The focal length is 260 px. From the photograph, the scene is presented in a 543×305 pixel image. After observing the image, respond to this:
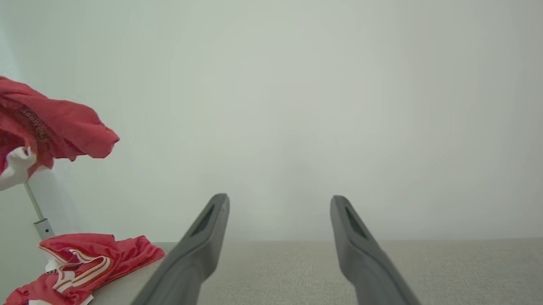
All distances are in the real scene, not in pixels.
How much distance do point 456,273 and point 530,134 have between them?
41.3 cm

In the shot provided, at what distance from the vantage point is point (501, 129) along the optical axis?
20.31 inches

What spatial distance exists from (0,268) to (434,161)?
139.0 centimetres

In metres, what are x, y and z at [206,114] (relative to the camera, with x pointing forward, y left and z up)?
(0.768, 0.184, 0.106)

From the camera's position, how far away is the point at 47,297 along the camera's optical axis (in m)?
0.358

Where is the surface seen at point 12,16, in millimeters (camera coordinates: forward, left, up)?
(900, 854, 451)

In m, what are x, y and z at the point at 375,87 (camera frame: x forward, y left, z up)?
(0.595, -0.233, 0.145)

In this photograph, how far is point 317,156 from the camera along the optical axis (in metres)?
0.670

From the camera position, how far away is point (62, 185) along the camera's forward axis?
108.0 centimetres

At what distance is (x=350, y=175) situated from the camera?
25.43 inches

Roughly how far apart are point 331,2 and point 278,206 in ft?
1.685

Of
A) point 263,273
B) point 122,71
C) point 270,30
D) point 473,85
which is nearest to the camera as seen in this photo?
point 263,273

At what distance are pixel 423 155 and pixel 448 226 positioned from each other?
18.9cm

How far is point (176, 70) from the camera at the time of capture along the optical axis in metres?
0.775

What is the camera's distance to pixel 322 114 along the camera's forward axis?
0.647 meters

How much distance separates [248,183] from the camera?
2.491 feet

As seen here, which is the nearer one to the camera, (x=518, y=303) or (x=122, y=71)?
(x=518, y=303)

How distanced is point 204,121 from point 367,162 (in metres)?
0.465

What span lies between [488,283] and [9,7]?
1425 mm

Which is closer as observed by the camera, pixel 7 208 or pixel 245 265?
pixel 245 265

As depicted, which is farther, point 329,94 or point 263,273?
point 329,94

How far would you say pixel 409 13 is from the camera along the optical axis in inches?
21.63

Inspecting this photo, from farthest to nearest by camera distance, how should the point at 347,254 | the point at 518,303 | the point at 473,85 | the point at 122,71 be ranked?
the point at 122,71 > the point at 473,85 > the point at 518,303 > the point at 347,254
